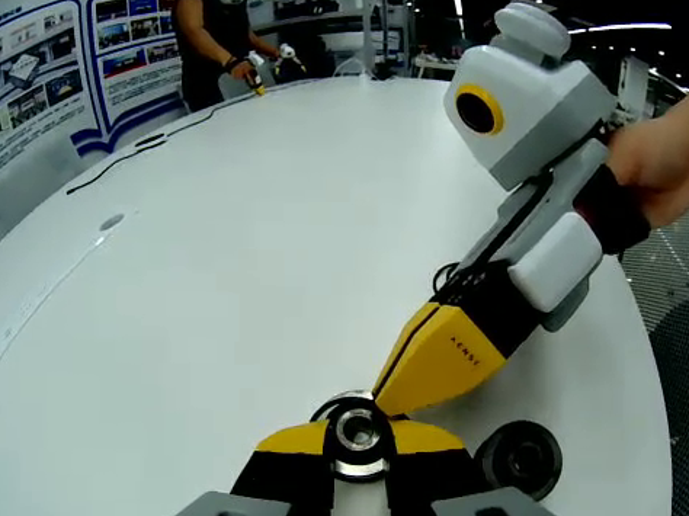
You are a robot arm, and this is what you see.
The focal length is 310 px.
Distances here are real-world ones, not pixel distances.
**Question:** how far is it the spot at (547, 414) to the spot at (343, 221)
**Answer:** around 8.8 inches

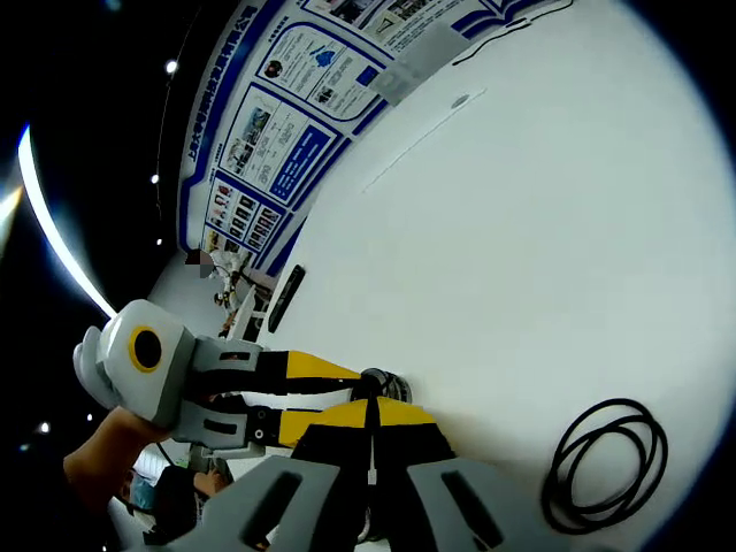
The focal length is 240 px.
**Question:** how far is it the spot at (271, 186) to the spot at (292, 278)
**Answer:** around 91.0 inches

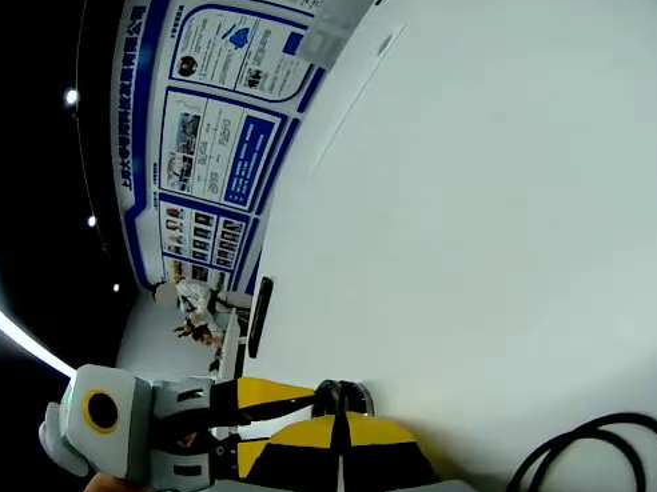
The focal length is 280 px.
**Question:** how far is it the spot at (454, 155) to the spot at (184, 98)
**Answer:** around 93.8 inches

